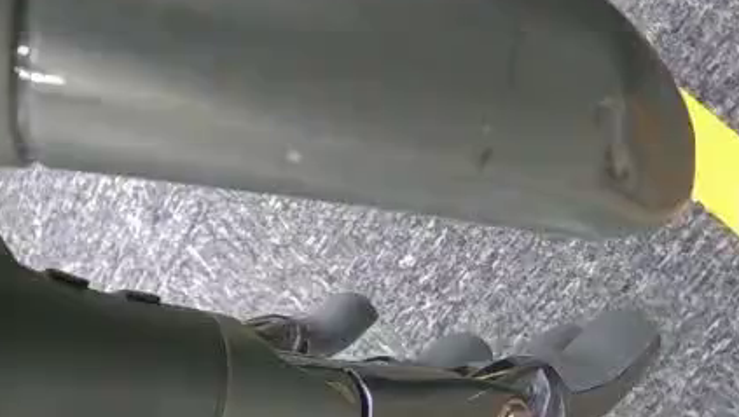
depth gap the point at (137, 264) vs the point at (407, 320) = 217 mm
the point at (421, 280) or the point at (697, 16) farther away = The point at (421, 280)
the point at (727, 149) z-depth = 601 mm
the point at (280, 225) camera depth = 877 mm
